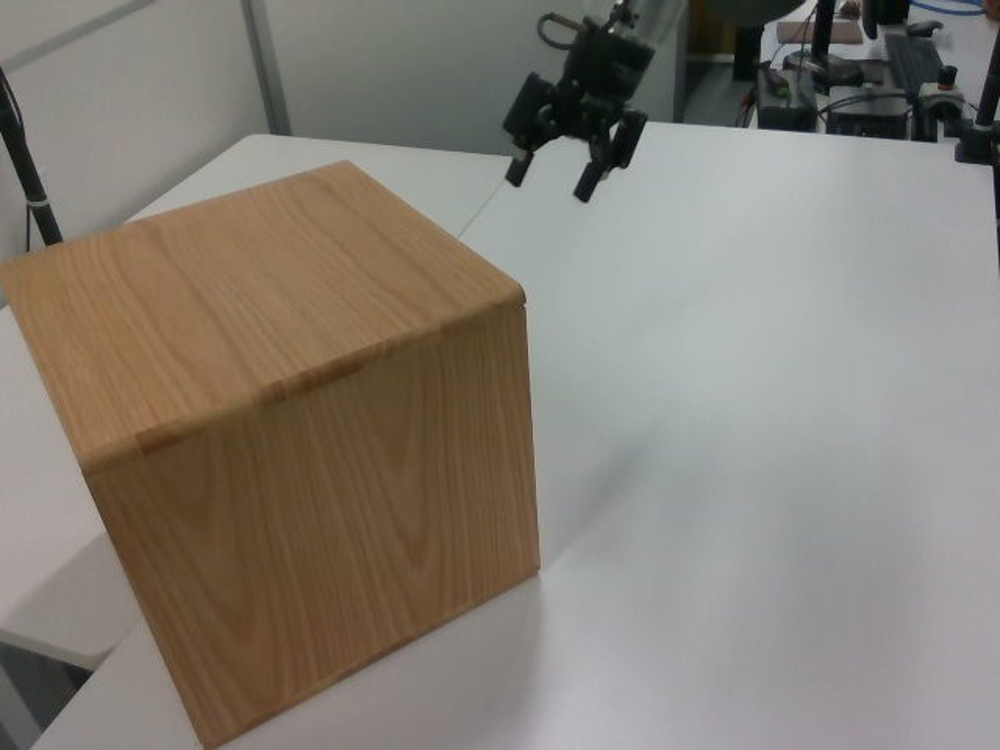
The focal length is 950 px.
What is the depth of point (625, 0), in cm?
84.1
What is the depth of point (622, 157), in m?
0.971
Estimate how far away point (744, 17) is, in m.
0.760
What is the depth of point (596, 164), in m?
0.974
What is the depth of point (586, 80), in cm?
88.1
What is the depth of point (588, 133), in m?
0.932
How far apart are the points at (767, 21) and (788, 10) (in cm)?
1.7
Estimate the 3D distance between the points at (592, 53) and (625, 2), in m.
0.054
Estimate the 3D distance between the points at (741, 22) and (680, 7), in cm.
10.6
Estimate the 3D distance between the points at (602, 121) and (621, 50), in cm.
7.5
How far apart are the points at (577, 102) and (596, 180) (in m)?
0.096
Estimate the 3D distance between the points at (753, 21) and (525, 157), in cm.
24.9
